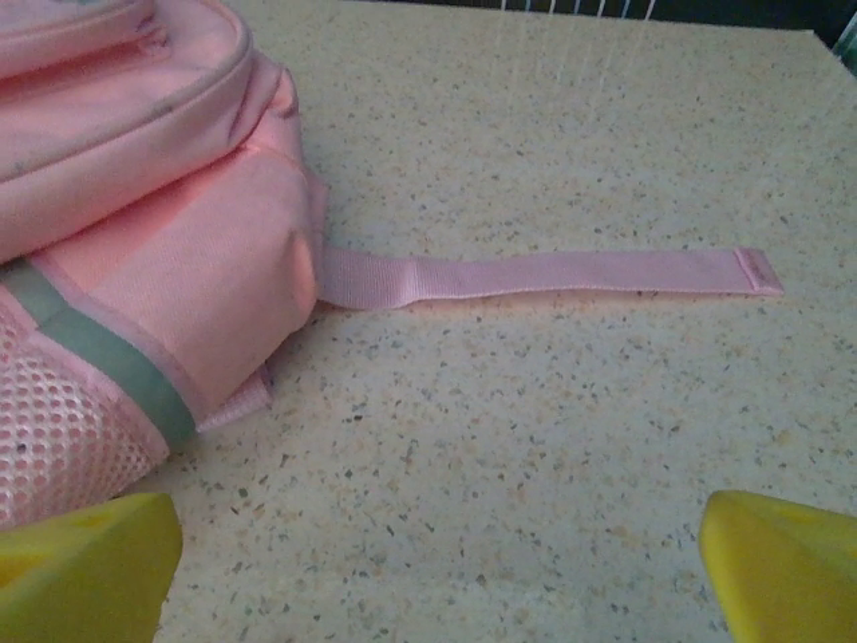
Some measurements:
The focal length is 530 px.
Query: Measure the sideways offset of the flat pink strap at (563, 275) from the jaws. Measure in m.
Result: 0.056 to the right
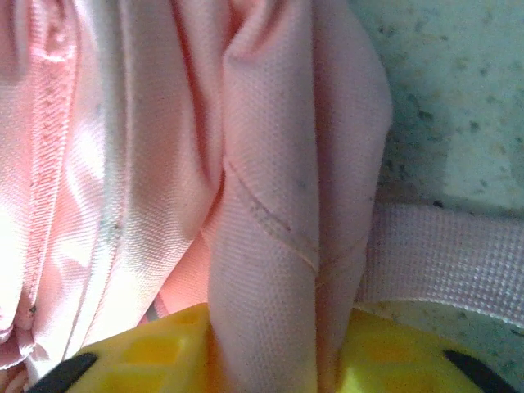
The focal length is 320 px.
Query: Measure the sideways offset of the pink strap from the jaws. Measure in m.
Result: 0.042 to the right
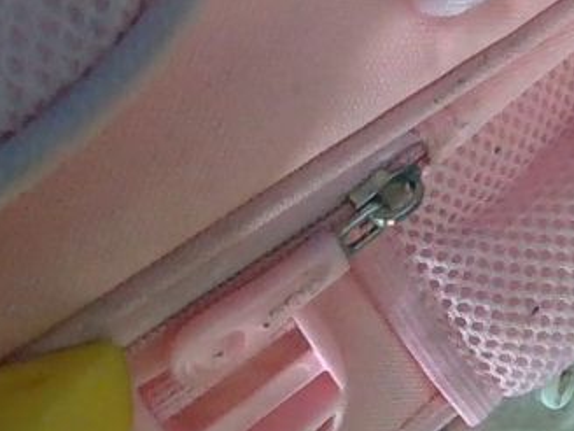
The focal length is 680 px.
Query: Measure the sideways offset of the metal slider at (387, 202) from the jaws. Measure in m.
Result: 0.004 to the right
